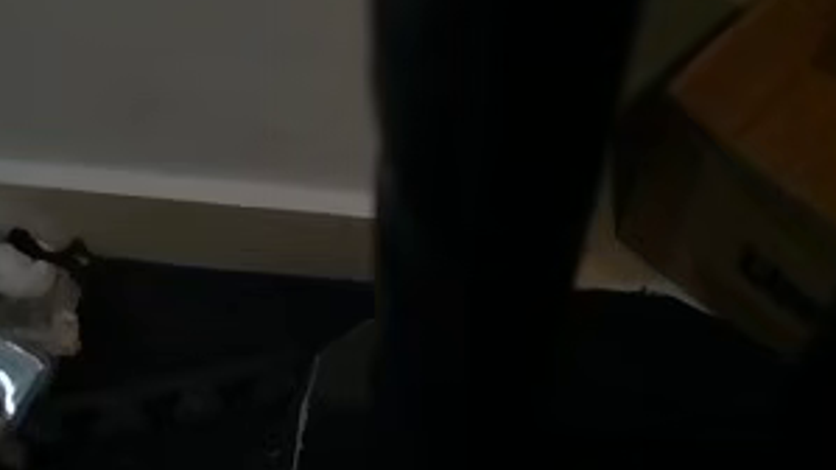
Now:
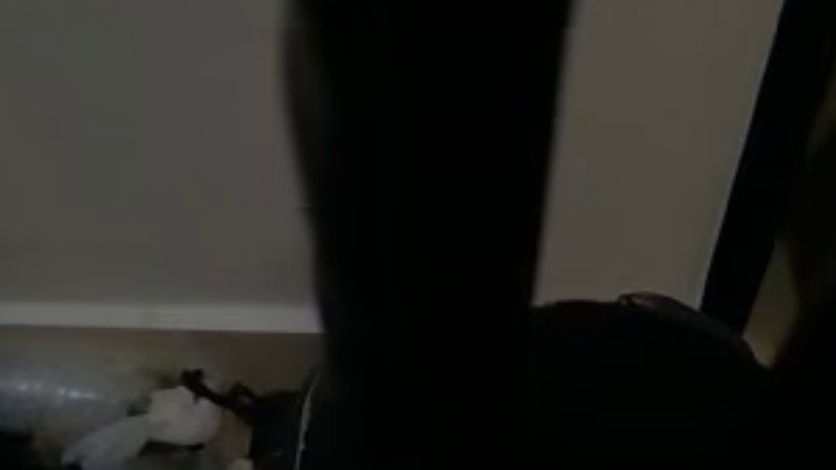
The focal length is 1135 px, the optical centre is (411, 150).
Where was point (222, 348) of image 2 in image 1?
[61, 207]
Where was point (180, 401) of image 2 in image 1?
[16, 258]
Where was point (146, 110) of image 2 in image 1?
out of view
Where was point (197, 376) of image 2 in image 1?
[26, 235]
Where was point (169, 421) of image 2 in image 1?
[2, 273]
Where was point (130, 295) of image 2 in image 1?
out of view
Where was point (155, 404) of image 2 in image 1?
out of view
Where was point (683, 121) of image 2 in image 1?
hidden
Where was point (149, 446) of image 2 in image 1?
out of view
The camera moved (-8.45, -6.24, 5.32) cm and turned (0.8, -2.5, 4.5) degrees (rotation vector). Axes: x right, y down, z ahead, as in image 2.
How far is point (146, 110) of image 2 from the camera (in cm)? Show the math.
In image 1: out of view, so can't triangulate
Estimated depth ≈ 59.2 cm
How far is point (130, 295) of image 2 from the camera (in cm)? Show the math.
In image 1: out of view, so can't triangulate
Estimated depth ≈ 73.6 cm
